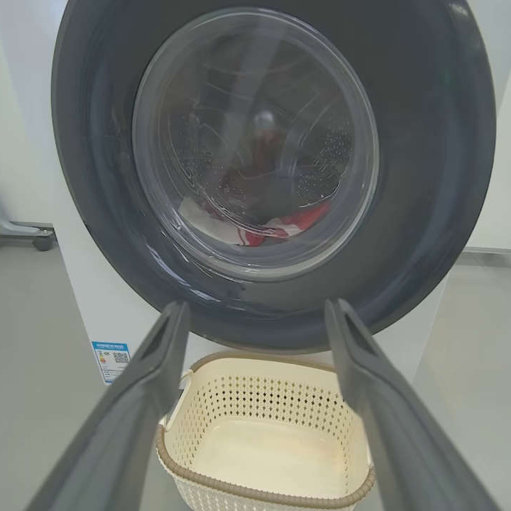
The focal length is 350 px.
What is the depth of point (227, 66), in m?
0.408
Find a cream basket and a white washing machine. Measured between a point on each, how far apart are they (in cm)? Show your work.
Cream basket: pixel (260, 441), depth ≈ 58.2 cm
White washing machine: pixel (272, 144), depth ≈ 46.0 cm
Gap in the image plane ≈ 45.4 cm
Depth gap = 58.2 - 46.0 = 12.2 cm
Distance = sqrt(gap in the image plane^2 + depth gap^2) = sqrt(45.4^2 + 12.2^2) = 47.0 cm
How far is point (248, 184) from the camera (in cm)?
49.4
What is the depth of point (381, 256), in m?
0.432
